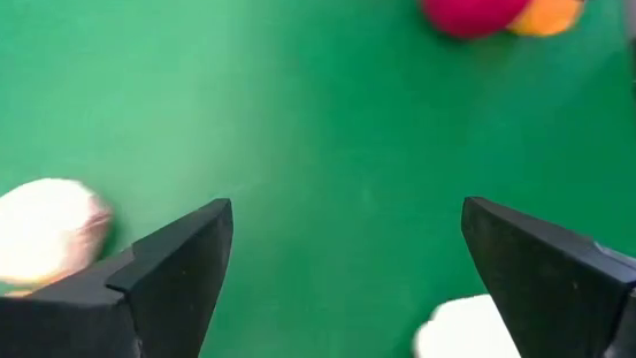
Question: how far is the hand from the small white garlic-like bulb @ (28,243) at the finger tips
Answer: 117 mm

